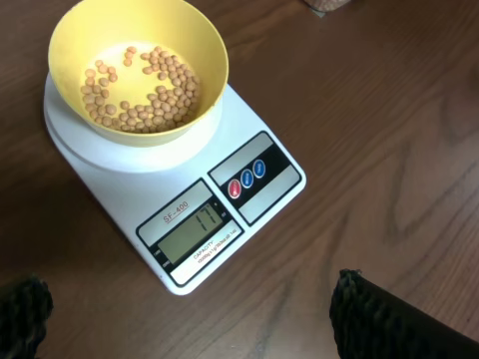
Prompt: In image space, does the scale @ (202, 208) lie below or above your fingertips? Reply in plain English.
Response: The scale @ (202, 208) appears above the fingertips in the picture.

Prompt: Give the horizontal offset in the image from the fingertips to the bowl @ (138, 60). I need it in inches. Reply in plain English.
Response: Something like 1.8 inches to the left.

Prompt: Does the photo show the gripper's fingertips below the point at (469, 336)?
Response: No.

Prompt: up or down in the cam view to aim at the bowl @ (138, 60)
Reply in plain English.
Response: It has to go up to point at the bowl @ (138, 60).

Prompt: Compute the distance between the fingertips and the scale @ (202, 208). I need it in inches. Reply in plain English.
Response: About 6.3 inches from the scale @ (202, 208).

